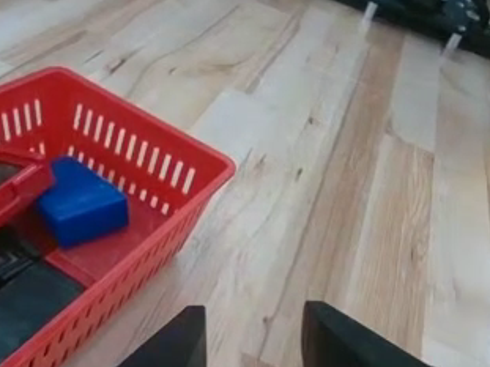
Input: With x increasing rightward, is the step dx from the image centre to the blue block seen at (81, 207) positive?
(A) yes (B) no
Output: B
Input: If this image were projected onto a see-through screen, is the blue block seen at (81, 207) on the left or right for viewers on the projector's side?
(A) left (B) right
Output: A
